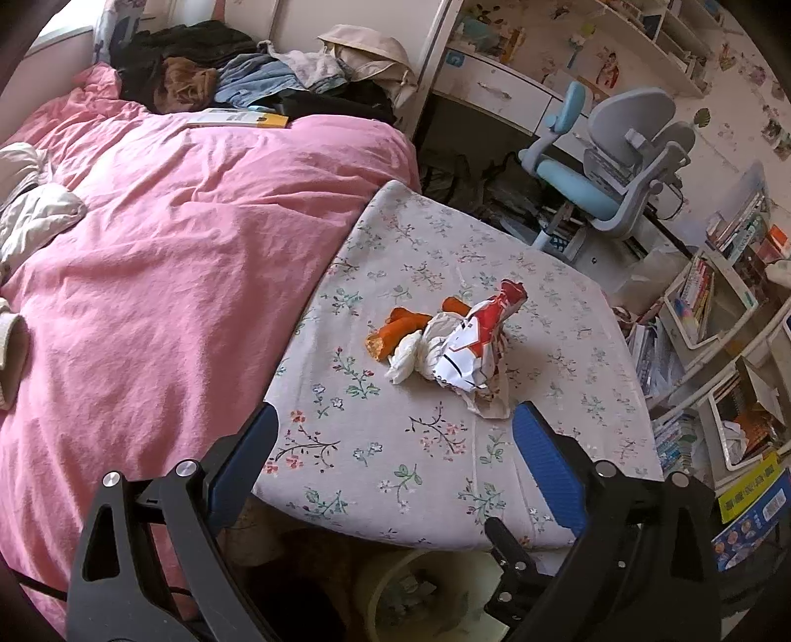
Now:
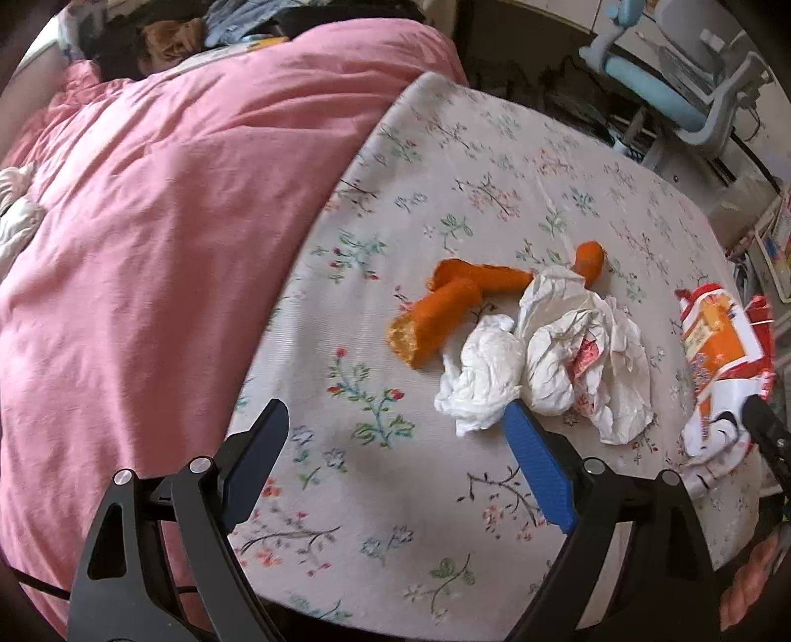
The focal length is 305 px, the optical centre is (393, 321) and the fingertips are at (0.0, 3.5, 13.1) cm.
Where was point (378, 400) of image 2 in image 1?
[360, 375]
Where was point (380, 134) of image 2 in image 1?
[360, 228]
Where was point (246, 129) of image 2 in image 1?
[280, 208]
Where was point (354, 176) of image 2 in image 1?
[344, 255]
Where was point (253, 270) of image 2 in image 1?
[290, 299]
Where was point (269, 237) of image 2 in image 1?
[298, 282]
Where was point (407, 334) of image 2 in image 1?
[375, 343]
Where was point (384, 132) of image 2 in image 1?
[362, 227]
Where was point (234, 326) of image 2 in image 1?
[277, 327]
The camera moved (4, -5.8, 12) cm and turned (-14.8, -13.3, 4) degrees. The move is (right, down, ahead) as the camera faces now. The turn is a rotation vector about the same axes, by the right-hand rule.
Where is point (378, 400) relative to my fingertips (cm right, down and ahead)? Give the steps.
Match in image 1: (360, 375)
Lens distortion: small
Corrected for the turn = (360, 375) rotated by (14.8, 13.3, -4) degrees = (432, 295)
Disparity in y = 295 − 400 = -105 px
Pixels from centre = 295 − 321 = -26 px
Depth = (focal length × move down − pixels from centre × move ahead) / disparity = (305 × (-5.8) − (-26) × 12) / (-105) = (-1769 − (-312)) / (-105) = -1457 / (-105) = 13.9 cm
Right of the camera = (x − centre x) × depth / focal length = (378 − 393) × 13.9 / 305 = -0.7 cm
Down from the camera = (y − centre y) × depth / focal length = (400 − 321) × 13.9 / 305 = 3.6 cm
Offset = (right, down, depth) − fingertips = (-0.7, 3.6, 13.9) − (0.0, 3.5, 13.1) = (-0.7, 0.1, 0.8) cm
Would closing now pinch that exact spot? maybe
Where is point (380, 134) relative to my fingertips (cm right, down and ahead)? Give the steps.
Match in image 1: (360, 228)
Lens distortion: large, but it mostly cancels out here
Corrected for the turn = (360, 228) rotated by (14.8, 13.3, -4) degrees = (422, 132)
Disparity in x = 422 − 380 = 42 px
Pixels from centre = 422 − 393 = 29 px
Depth = (focal length × move right − pixels from centre × move ahead) / disparity = (305 × 4 − 29 × 12) / 42 = (1220 − 348) / 42 = 872 / 42 = 20.8 cm
Right of the camera ≈ -1.0 cm
Down from the camera ≈ -14.8 cm
Offset = (right, down, depth) − fingertips = (-1.0, -14.8, 20.8) − (0.0, 3.5, 13.1) = (-1.0, -18.3, 7.7) cm
Would closing now pinch that exact spot? no
